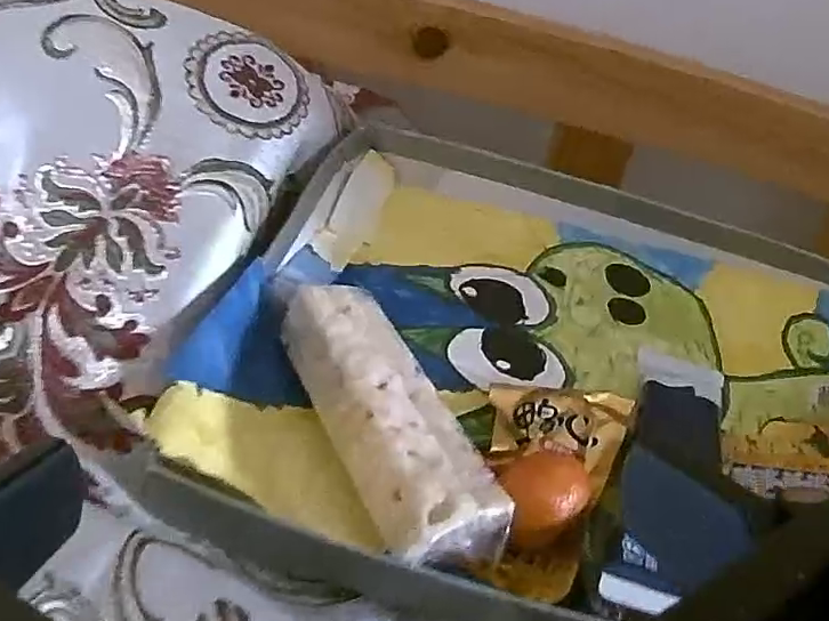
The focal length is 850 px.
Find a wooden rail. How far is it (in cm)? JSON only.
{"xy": [461, 43], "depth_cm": 47.0}
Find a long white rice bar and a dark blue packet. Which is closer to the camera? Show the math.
Long white rice bar: at (393, 420), depth ≈ 29.6 cm
Dark blue packet: at (673, 494), depth ≈ 11.2 cm
Comparison: 11.2 < 29.6
Answer: dark blue packet
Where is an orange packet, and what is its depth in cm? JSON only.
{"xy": [558, 454], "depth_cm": 29.3}
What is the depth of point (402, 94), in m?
0.485
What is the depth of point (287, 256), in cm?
37.9
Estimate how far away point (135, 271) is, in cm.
32.4
